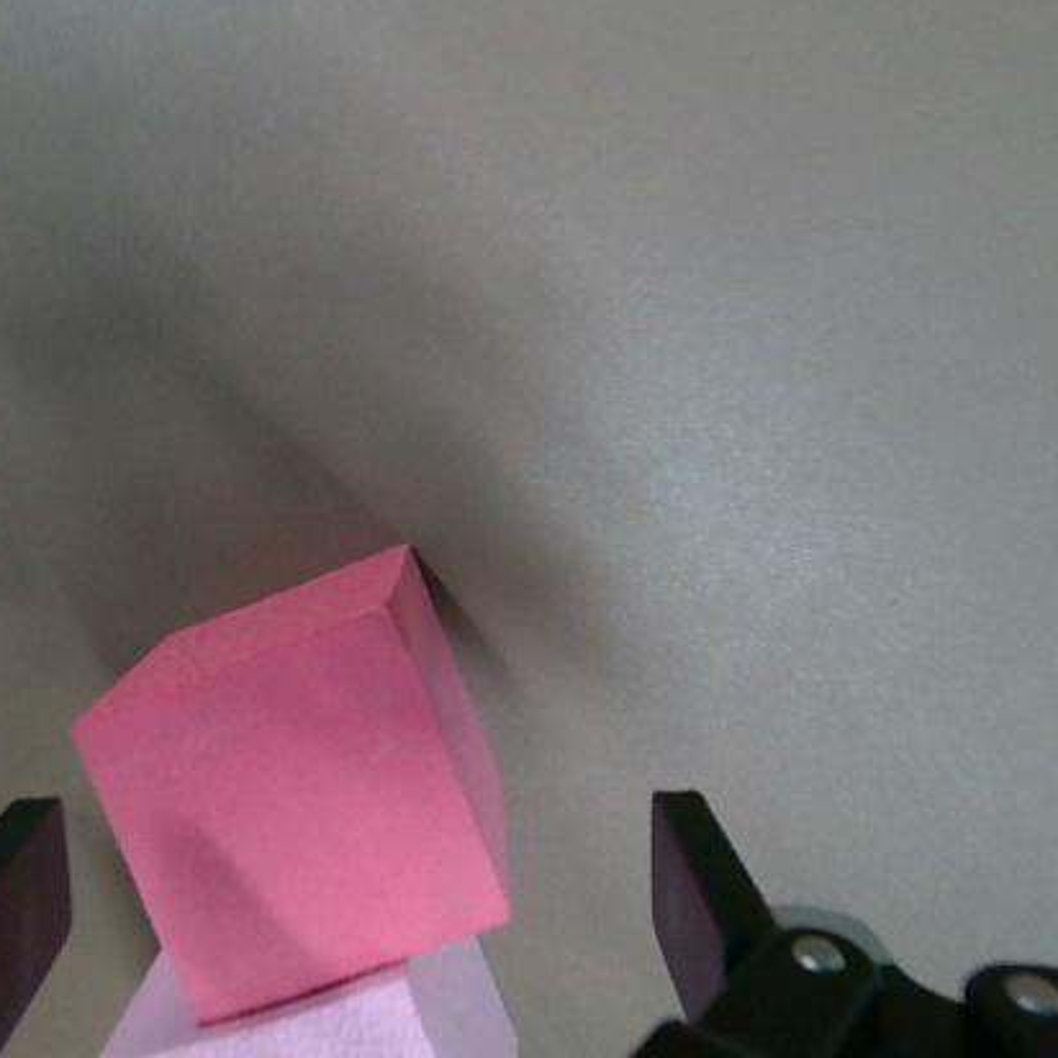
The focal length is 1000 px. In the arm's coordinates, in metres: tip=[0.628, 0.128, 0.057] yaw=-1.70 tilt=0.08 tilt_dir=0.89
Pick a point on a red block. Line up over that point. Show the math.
Red block: pixel (299, 815)
Where the gripper would land: (362, 807)
Error right in the picture ≈ -0.010 m
Error up in the picture ≈ 0.000 m
Picture right, in the arm's axes = (cos(yaw), sin(yaw)) = (cos(-1.70), sin(-1.70)) = (-0.129, -0.992)
Picture up, in the arm's axes = (-sin(yaw), cos(yaw)) = (0.992, -0.129)
Move = error right × picture right + error up × picture up = -0.010 × (-0.129, -0.992) + 0.000 × (0.992, -0.129) = (0.001, 0.010) m
Goal = tip + move = (0.628, 0.128) + (0.001, 0.010) = (0.629, 0.138) m
Length of the move = √(0.001² + 0.010²) = 0.010 m
Lined up before moving (within 0.02 m)? 0.010 < 0.02, so yes
